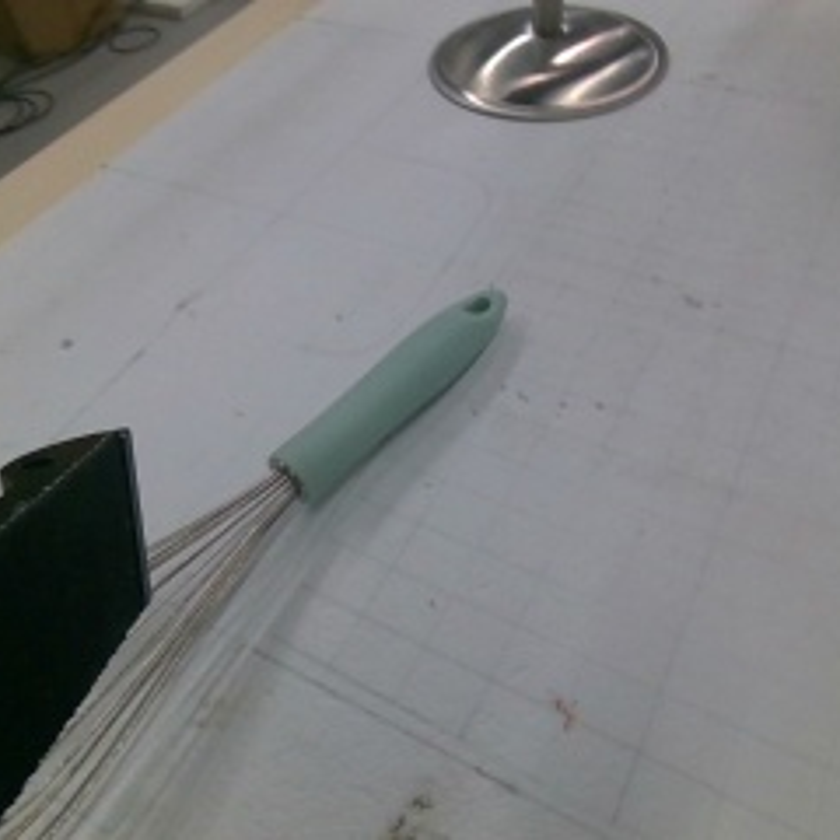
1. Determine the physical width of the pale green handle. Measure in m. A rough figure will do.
0.02 m
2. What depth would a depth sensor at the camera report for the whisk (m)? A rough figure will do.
0.27 m
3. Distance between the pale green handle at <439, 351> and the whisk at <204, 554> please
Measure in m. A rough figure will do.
0.12 m
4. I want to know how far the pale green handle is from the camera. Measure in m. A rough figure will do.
0.30 m
